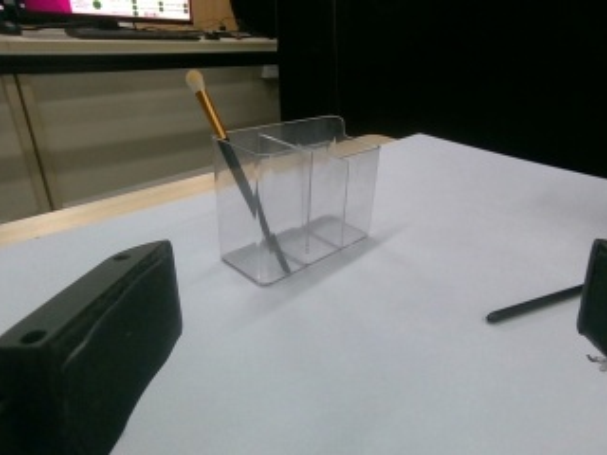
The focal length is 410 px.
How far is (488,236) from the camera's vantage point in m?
0.390

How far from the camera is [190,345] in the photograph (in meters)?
0.251

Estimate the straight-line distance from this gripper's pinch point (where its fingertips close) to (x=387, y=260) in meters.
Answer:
0.240

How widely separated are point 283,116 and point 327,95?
210mm

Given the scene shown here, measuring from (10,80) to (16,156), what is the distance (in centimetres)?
21.8

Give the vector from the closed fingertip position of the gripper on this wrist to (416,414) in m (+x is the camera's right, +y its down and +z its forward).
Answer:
(0.039, 0.089, 0.096)

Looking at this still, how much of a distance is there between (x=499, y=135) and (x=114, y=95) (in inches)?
51.16

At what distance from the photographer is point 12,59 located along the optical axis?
2.954 ft

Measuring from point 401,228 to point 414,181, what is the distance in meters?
0.144

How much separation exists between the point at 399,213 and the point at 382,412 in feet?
0.832

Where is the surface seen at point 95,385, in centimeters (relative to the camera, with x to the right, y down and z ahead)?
(-3.0, 2.3, 6.2)

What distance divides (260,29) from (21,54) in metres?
1.404

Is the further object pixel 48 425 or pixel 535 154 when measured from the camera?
pixel 535 154

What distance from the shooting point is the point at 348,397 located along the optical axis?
217 millimetres

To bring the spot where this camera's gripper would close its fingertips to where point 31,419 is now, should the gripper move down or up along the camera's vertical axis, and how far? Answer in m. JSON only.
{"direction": "down", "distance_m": 0.018}

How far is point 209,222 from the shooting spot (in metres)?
0.399

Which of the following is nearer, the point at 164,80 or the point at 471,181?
the point at 471,181

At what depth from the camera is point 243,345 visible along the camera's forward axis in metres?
0.252

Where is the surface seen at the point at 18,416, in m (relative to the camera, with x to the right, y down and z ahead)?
(-0.037, 0.024, 0.056)

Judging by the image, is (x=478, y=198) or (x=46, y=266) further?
(x=478, y=198)

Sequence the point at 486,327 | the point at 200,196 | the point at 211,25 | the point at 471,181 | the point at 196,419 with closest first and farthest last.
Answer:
the point at 196,419 → the point at 486,327 → the point at 200,196 → the point at 471,181 → the point at 211,25

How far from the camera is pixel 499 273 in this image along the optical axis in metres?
0.329

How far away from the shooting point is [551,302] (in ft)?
0.950

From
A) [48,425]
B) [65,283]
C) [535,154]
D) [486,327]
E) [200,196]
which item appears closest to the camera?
[48,425]

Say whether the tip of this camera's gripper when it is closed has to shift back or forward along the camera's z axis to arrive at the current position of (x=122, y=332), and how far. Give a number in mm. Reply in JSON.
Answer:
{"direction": "back", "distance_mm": 43}

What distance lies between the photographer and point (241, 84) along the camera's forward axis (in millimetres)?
1837

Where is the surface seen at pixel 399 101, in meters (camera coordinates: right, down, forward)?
(0.361, -0.473, 1.517)
